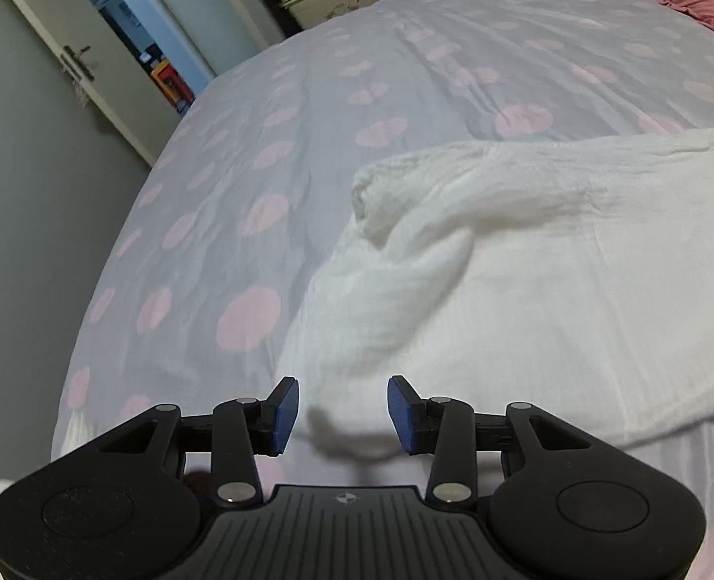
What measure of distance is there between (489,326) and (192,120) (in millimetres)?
995

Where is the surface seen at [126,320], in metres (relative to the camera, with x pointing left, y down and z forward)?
(0.313, 0.040, 0.425)

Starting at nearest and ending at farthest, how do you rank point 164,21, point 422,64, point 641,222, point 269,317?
1. point 641,222
2. point 269,317
3. point 422,64
4. point 164,21

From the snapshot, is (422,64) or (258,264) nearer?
(258,264)

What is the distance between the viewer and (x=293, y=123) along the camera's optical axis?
1.799 feet

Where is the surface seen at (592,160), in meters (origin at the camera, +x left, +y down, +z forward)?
(-0.222, -0.122, 0.278)

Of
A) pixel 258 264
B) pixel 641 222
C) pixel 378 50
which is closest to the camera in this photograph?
pixel 641 222

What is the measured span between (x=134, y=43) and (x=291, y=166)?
13.586 feet

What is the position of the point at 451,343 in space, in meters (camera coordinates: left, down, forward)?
(-0.064, 0.036, 0.240)

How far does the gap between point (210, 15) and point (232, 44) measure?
1.213ft

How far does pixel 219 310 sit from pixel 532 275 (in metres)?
0.289

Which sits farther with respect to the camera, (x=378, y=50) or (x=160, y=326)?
(x=378, y=50)

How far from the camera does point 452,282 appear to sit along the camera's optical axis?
0.246m

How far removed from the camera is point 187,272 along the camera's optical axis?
0.420 m

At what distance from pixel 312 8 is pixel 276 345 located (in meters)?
2.285

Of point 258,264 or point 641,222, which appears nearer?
point 641,222

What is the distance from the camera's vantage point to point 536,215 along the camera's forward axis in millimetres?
230

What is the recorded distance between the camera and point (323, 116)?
51.9 cm

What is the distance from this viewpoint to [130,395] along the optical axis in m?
0.339

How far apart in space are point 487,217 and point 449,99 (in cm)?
28.1

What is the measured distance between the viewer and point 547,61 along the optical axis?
405 millimetres

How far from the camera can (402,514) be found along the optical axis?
0.054 metres

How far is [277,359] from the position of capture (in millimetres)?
290
